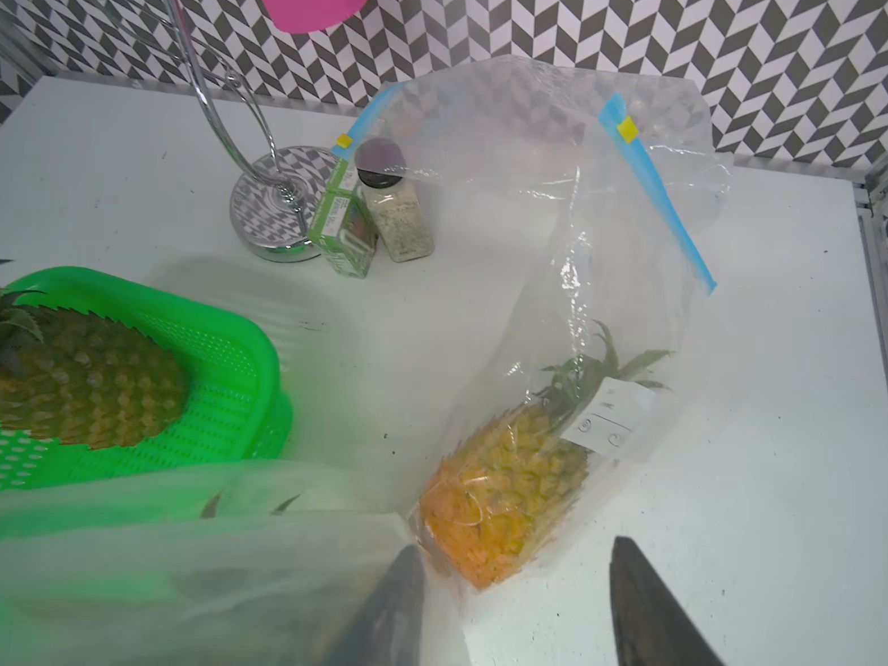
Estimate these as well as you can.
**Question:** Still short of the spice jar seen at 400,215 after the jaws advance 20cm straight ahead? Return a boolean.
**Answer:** true

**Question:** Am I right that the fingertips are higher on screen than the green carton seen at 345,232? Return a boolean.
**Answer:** false

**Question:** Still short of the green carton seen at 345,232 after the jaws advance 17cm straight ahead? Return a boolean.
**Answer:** true

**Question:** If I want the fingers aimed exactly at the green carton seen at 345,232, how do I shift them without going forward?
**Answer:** left by 14.7cm / up by 1.3cm

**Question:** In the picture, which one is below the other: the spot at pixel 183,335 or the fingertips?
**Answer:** the fingertips

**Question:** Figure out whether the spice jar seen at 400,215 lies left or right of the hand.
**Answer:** left

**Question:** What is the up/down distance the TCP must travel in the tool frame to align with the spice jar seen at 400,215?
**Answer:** up by 2.7cm

